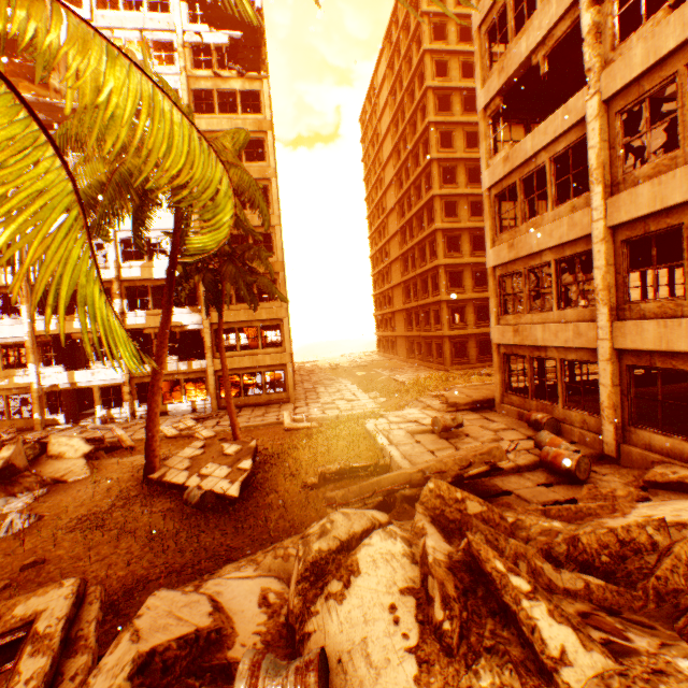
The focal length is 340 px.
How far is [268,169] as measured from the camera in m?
22.2

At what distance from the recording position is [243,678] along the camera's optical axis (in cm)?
324

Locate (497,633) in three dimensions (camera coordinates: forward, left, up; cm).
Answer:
(342, -152, -288)

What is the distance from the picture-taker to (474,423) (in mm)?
12594

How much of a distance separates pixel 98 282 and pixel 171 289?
10.1 meters

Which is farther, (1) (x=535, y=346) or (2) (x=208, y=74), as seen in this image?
(2) (x=208, y=74)

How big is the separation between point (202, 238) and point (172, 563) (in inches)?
284

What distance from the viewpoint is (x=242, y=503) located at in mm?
9797

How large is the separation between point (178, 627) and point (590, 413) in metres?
10.6

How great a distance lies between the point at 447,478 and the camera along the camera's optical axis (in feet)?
21.2

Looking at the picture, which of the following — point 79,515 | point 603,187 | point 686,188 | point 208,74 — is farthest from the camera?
point 208,74

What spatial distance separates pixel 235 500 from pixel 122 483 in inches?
173

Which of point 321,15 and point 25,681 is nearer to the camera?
point 25,681

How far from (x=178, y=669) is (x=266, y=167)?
24059mm

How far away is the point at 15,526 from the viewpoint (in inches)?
330

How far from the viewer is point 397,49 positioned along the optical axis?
3572cm

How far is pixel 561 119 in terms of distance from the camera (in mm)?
9555

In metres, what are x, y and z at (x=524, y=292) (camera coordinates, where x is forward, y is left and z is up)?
(11.86, -6.21, 1.76)

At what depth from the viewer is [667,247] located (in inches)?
543

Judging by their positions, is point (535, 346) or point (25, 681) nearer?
point (25, 681)

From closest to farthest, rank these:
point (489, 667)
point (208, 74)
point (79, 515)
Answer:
1. point (489, 667)
2. point (79, 515)
3. point (208, 74)

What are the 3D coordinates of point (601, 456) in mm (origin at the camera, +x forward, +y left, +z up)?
(9094, -6806, -2970)

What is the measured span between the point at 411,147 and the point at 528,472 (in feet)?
110
